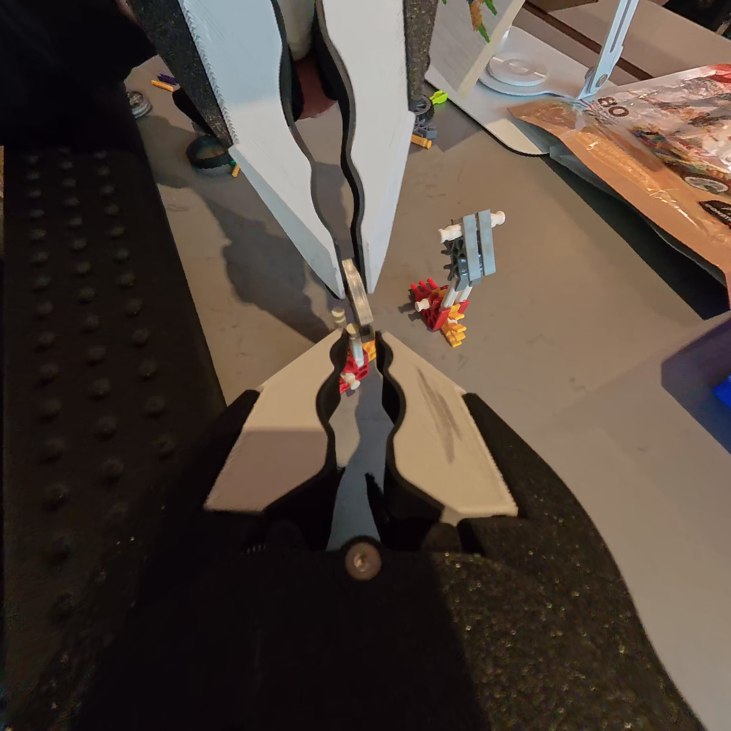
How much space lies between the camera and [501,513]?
0.207ft

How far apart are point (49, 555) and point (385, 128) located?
8.31 inches

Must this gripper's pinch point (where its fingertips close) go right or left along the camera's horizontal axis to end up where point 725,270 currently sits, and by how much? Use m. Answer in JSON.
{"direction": "right", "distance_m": 0.219}

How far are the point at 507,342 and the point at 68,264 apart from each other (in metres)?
0.277

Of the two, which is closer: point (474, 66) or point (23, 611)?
point (23, 611)

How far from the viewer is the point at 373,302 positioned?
20.6cm

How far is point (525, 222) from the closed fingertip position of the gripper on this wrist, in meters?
0.180

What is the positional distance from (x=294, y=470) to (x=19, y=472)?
0.159m

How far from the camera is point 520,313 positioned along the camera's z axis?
0.667 feet

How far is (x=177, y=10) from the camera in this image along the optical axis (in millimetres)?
85

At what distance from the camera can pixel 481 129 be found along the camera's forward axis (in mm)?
292

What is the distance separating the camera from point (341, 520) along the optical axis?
15.1 cm

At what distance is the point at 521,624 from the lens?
0.045 m

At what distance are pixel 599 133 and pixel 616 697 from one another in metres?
0.366

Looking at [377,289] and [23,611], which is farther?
[377,289]

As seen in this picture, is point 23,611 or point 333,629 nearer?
point 333,629

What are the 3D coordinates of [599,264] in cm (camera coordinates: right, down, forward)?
(17.0, -7.3, 22.2)

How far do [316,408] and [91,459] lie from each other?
128 millimetres

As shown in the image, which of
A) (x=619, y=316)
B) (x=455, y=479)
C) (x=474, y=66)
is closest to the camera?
(x=455, y=479)

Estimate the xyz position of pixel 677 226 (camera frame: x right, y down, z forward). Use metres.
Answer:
(0.210, -0.094, 0.207)

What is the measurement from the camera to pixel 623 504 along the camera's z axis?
0.507 ft

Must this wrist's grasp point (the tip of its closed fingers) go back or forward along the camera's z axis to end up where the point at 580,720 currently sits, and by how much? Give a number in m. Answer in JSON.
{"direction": "back", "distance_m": 0.115}

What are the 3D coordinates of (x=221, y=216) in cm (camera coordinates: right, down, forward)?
(-11.2, -11.6, 23.8)

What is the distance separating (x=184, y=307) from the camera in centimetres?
18.6

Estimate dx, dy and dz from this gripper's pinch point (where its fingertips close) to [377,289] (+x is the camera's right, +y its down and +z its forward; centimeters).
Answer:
(0.8, -3.8, 5.8)

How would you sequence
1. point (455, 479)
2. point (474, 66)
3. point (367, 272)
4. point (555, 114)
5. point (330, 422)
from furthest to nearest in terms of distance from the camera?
point (555, 114) > point (474, 66) > point (330, 422) > point (367, 272) > point (455, 479)

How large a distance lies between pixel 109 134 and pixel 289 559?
0.349m
